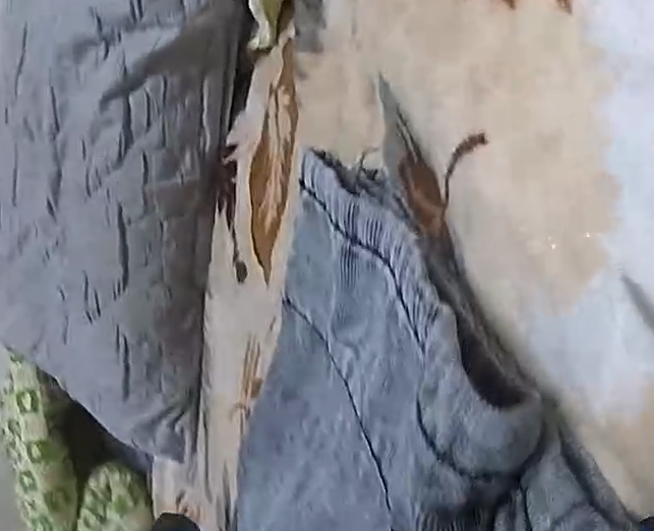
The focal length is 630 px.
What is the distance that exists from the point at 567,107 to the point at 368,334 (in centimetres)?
9.7

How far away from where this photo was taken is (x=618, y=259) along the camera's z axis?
0.371 feet

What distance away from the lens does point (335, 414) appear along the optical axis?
0.218 meters

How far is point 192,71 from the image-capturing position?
1.692ft

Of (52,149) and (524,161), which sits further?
(52,149)

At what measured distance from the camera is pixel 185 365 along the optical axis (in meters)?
0.657

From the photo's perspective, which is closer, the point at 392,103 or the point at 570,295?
the point at 570,295

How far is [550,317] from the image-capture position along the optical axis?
13.0cm

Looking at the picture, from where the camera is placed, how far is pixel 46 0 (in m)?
0.570

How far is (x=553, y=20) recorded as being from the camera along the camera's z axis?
0.138 meters

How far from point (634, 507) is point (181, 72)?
1.633 ft

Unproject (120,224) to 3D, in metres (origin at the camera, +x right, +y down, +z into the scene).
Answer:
(-0.195, -0.042, 0.569)

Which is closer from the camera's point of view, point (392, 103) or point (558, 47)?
point (558, 47)

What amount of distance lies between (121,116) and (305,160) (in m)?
0.345

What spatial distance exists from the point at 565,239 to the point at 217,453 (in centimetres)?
47.7

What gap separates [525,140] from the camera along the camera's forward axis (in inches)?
5.67

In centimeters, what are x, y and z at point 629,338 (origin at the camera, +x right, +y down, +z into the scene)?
(5.7, 1.3, 10.9)

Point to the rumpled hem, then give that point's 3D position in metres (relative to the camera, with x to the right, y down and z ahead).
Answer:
(498, 527), at (0.035, 0.054, 0.118)
